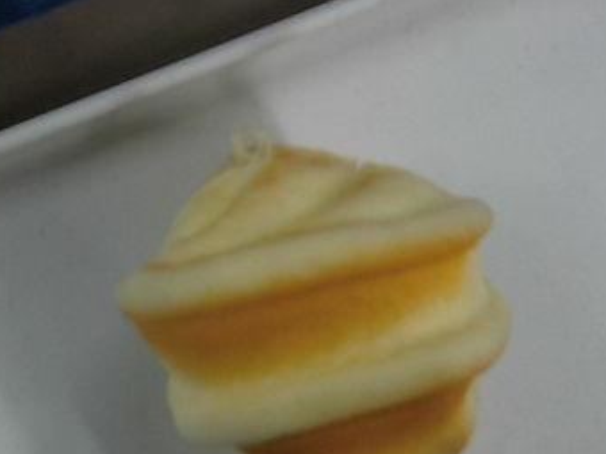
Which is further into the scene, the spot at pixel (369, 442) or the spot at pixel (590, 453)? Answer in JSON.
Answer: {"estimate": "spot at pixel (590, 453)"}
